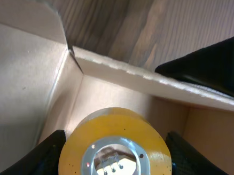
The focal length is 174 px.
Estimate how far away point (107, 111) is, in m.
0.08
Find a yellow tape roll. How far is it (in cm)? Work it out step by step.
Position in the image: (115, 137)
Endpoints: (67, 141), (163, 141)
Span in the image = 163 − 67 = 96 px
Actual span ≈ 4.2 cm
Depth = focal length × actual span ÷ span in the image = 174 × 4.2 ÷ 96 = 7.6 cm
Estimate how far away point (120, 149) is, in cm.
7.5
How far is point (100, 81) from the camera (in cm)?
19.7
